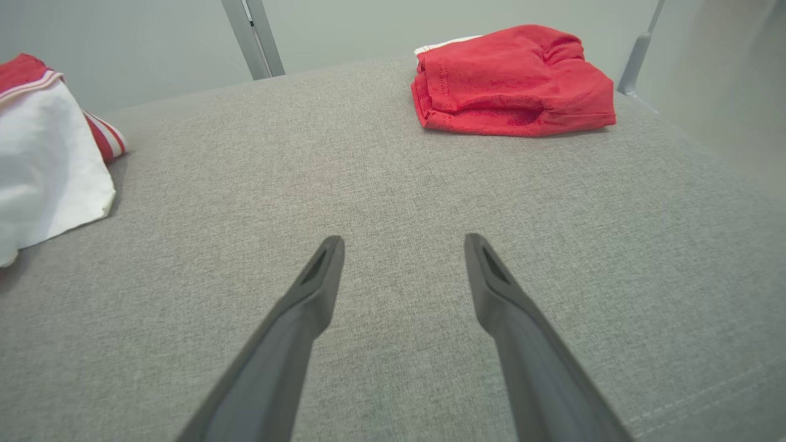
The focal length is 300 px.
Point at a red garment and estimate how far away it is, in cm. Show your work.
Pixel: (506, 83)
Edges: (413, 96), (600, 71)
Span in the image = sqrt((600 - 413)^2 + (96 - 71)^2) = 189 px
Real span: about 16.1 cm
Depth = focal length * real span / span in the image = 300 * 16.1 / 189 = 25.6 cm
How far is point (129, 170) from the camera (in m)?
0.26
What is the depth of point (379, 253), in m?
0.18
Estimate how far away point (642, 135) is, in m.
0.24
